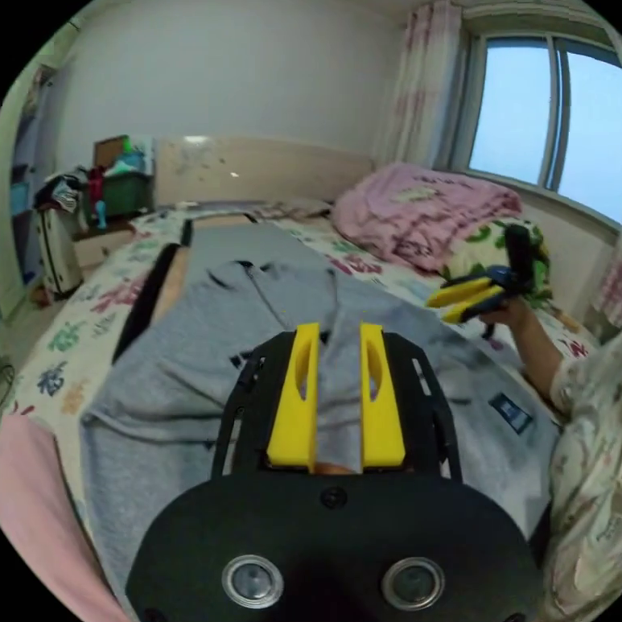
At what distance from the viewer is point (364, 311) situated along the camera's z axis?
530 mm

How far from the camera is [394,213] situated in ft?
3.379

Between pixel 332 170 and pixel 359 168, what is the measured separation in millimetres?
340

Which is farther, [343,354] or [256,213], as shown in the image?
[256,213]

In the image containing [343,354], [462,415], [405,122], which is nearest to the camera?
[462,415]

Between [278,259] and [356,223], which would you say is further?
[356,223]

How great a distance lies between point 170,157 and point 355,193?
1.726 m

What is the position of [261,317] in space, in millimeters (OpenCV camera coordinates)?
(-104, 13, 475)

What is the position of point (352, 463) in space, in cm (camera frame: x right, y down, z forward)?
(4.4, 17.9, 22.6)

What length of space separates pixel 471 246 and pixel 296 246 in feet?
2.542

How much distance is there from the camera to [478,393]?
0.321 m

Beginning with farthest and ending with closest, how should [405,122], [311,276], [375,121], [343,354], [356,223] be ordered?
[375,121], [405,122], [356,223], [311,276], [343,354]

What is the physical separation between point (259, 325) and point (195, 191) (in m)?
2.025

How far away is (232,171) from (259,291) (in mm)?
1897

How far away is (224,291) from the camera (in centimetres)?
55.1

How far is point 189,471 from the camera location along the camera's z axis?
202mm

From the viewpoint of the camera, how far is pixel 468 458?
0.712ft

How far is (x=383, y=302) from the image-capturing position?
1.913 ft

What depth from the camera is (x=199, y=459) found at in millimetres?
217

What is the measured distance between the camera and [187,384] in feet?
1.009

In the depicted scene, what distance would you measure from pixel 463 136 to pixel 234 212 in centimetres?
220.0

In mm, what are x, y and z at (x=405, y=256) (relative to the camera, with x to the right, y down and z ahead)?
(424, -252, 950)

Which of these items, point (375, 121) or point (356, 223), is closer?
point (356, 223)
